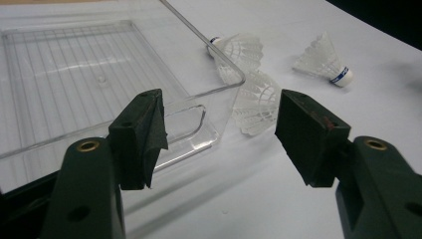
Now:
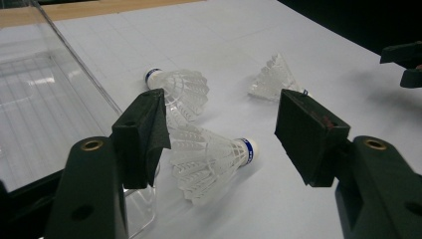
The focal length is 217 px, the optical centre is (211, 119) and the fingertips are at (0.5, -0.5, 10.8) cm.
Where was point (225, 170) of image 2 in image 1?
[274, 118]
